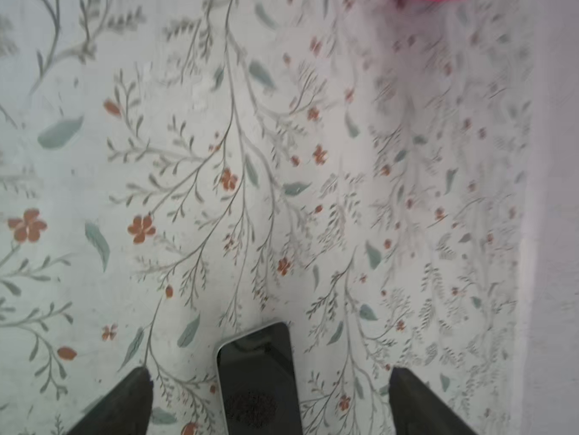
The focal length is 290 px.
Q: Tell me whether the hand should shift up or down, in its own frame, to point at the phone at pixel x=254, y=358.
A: Down
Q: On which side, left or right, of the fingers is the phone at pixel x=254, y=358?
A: Left
